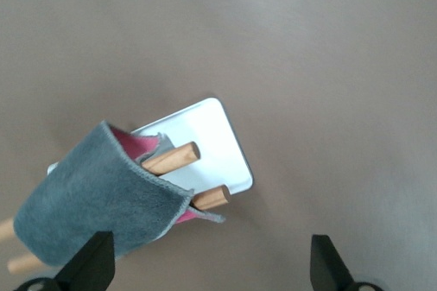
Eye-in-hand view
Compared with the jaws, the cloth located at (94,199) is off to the left.
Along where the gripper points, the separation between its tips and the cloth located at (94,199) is 95 millimetres.
